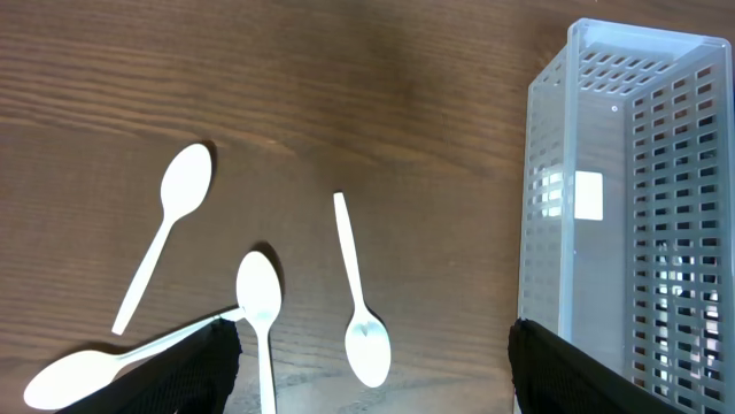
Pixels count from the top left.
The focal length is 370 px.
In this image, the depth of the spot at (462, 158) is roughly 0.349 metres.
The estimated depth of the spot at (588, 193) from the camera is 0.354 metres.
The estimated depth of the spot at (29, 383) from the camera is 0.294 metres.
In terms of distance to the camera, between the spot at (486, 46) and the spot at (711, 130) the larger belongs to the spot at (486, 46).
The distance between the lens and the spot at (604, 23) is 0.273 metres.
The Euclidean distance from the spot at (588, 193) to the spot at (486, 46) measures 0.173 metres.
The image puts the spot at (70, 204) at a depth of 0.311 metres.
